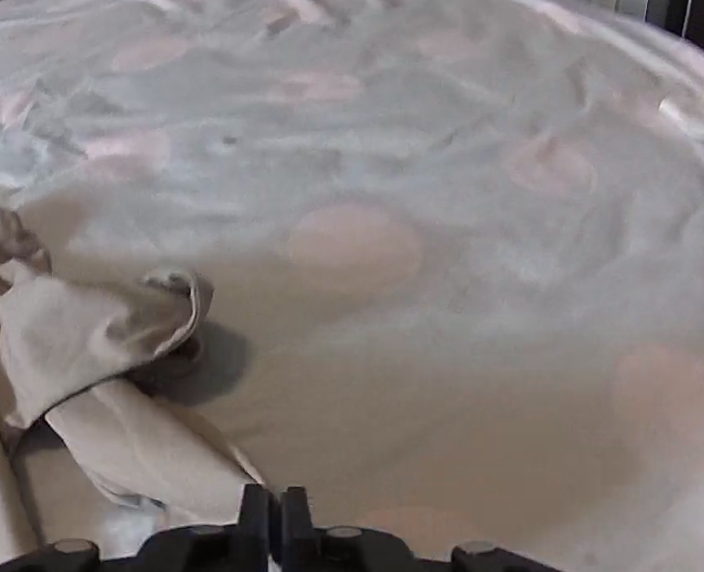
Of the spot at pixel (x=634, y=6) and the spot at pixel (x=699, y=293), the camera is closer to the spot at pixel (x=699, y=293).
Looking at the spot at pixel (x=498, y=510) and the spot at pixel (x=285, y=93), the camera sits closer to the spot at pixel (x=498, y=510).
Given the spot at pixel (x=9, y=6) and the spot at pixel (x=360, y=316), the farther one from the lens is the spot at pixel (x=9, y=6).
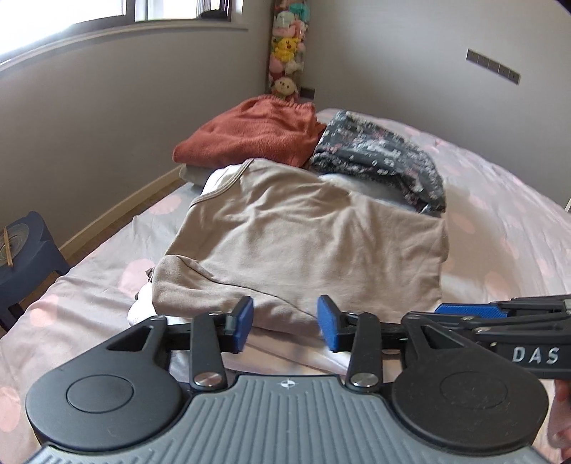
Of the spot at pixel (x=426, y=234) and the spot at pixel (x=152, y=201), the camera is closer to the spot at pixel (x=426, y=234).
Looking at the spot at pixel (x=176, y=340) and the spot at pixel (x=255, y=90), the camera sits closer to the spot at pixel (x=176, y=340).
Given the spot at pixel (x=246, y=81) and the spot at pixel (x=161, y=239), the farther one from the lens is the spot at pixel (x=246, y=81).
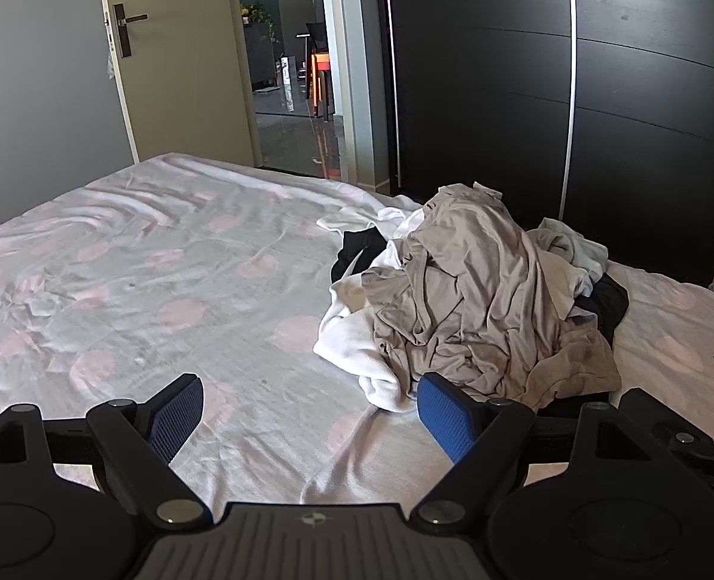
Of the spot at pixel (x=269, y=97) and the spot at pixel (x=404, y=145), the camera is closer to the spot at pixel (x=404, y=145).
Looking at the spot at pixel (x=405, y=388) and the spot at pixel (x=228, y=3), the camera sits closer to the spot at pixel (x=405, y=388).
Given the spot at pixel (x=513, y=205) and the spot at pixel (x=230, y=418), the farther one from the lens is the spot at pixel (x=513, y=205).
